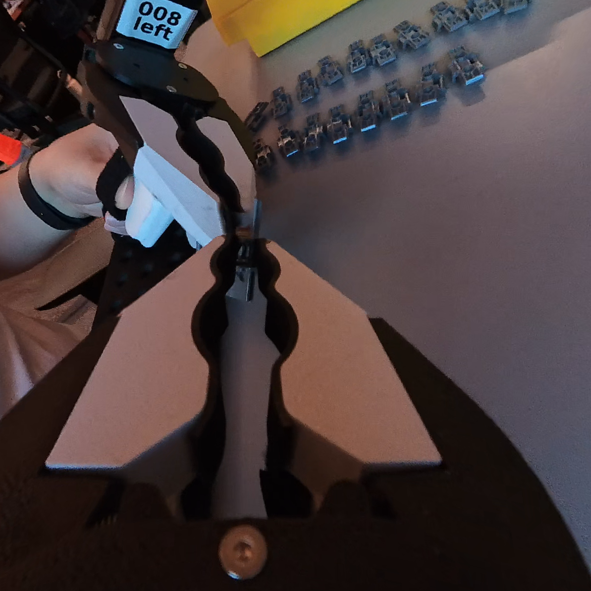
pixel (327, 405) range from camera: 7.6 centimetres
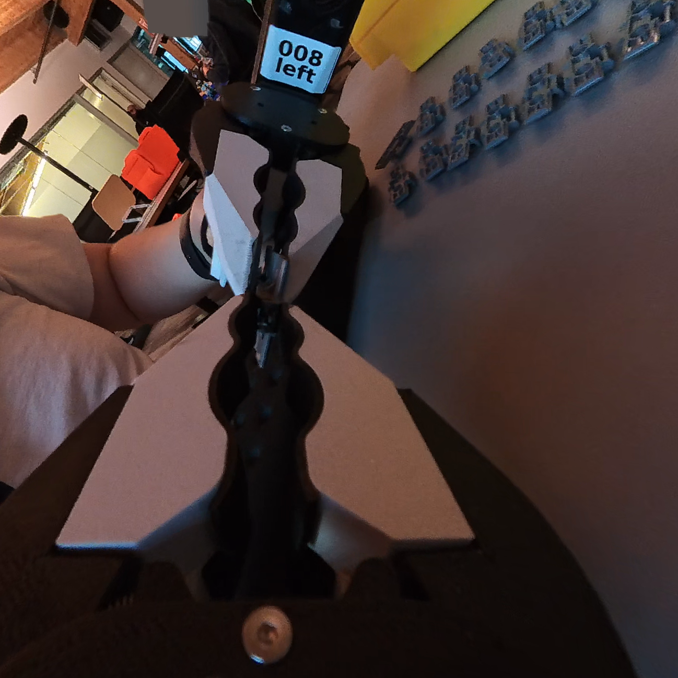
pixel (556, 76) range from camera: 21.2 centimetres
